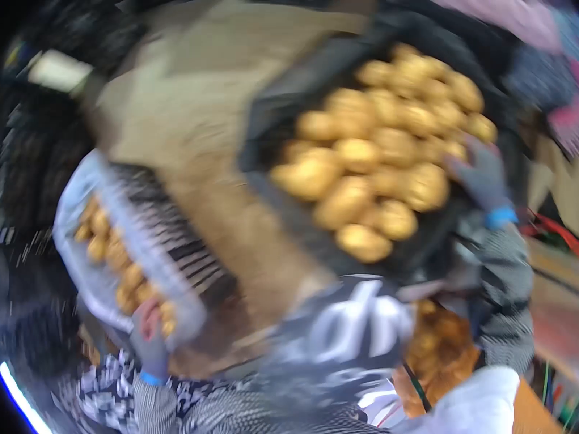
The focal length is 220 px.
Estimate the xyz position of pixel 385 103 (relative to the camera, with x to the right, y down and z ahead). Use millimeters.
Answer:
(176, -217, 355)

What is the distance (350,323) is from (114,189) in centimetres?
54.1

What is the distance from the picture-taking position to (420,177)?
0.33 meters

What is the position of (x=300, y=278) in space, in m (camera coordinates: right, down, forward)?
(0.030, 0.170, 0.608)

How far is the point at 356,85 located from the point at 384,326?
1.277 feet

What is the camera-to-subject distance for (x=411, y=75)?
13.13 inches

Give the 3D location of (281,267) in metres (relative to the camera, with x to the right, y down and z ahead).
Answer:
(-0.022, 0.142, 0.616)

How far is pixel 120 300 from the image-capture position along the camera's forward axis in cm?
50.5

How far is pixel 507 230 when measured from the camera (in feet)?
0.68

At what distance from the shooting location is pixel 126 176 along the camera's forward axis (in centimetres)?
46.9

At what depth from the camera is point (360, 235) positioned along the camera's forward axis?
1.105 ft

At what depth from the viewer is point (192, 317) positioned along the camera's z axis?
1.240ft

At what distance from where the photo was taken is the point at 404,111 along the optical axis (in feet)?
1.14

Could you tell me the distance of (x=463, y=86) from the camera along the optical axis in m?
0.30
